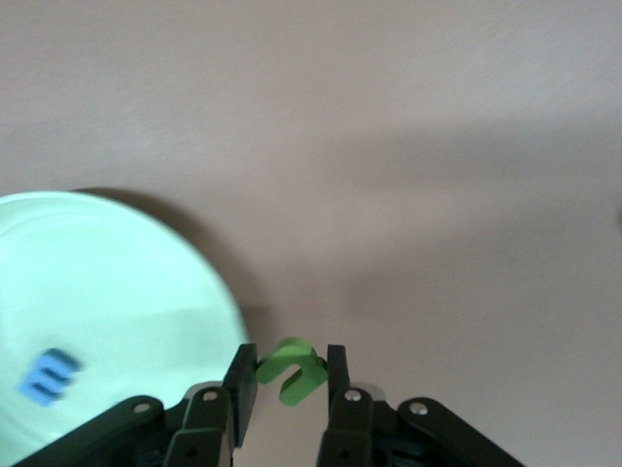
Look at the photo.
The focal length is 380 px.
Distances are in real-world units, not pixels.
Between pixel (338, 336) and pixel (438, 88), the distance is 158 mm.
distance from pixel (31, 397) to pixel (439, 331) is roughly 263 mm
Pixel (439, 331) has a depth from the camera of 240 mm.
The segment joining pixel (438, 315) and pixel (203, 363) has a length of 152 mm.
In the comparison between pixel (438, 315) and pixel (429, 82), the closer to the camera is pixel (429, 82).
